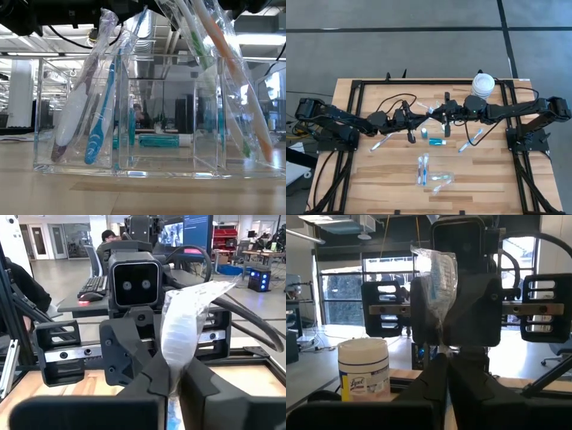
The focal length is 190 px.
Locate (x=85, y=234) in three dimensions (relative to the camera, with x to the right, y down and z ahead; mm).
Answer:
(-1503, -2309, 5153)

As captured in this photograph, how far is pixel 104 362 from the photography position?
16.4 cm

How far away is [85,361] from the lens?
18.3 centimetres

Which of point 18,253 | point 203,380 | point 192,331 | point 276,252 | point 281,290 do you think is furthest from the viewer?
point 281,290

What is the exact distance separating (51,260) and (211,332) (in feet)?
19.857

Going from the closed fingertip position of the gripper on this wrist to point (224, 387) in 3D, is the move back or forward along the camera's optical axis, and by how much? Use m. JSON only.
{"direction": "back", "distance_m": 0.046}

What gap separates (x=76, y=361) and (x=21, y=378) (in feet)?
1.621

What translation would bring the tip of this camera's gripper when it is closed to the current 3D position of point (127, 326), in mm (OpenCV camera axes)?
(-29, -15, 50)

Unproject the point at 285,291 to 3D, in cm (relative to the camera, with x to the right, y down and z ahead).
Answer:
(335.7, -72.3, 433.4)

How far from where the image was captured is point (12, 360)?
537 mm

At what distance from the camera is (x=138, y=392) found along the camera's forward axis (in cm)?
6.0

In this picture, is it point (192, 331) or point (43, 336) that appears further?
point (43, 336)

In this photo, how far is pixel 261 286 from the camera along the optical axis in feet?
14.253

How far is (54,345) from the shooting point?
6.94 inches

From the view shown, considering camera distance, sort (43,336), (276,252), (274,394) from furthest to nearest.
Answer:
(276,252) > (274,394) > (43,336)

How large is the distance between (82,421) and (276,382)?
0.612 meters

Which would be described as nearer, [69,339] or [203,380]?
[203,380]

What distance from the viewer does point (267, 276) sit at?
4.263 meters

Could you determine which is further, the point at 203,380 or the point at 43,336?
the point at 43,336

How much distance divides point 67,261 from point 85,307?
16.430 ft

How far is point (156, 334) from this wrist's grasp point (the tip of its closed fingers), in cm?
5.6

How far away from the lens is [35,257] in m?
5.230

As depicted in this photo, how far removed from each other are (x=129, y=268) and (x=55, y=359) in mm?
101

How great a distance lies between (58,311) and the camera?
2.987 feet

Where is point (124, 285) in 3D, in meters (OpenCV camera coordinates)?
(-0.016, -0.034, 0.180)

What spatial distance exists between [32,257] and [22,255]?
215.6cm

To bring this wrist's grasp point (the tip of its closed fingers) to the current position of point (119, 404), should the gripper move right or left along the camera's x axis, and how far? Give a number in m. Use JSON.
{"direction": "left", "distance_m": 0.021}
